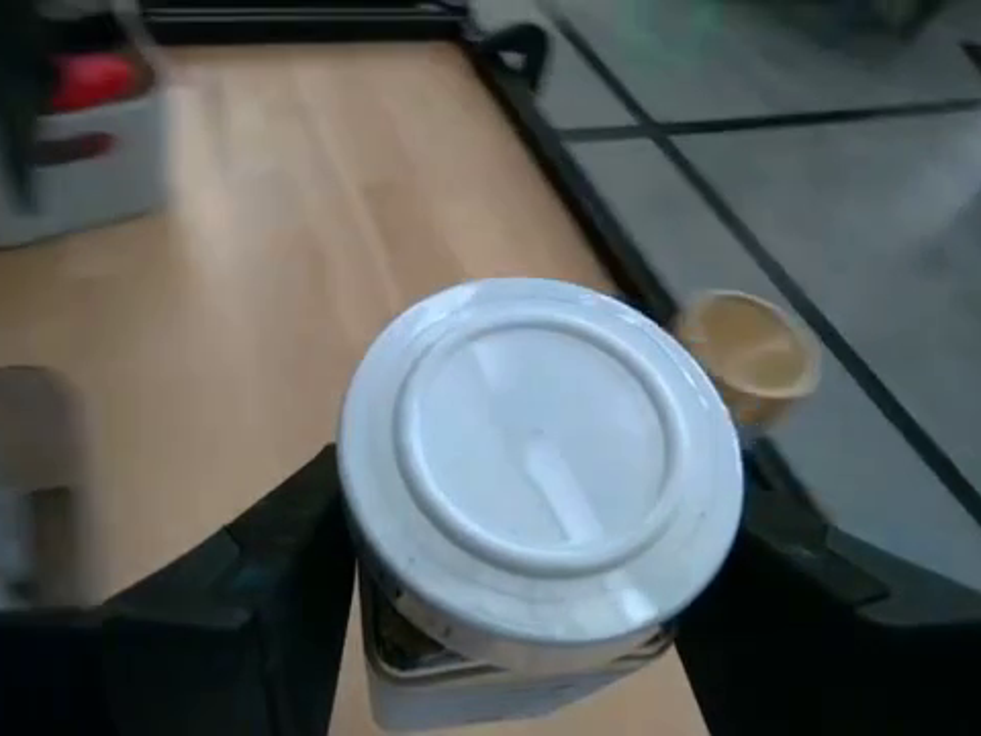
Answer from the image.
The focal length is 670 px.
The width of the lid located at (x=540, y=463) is 43 mm.
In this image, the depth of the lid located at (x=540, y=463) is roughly 69 mm.
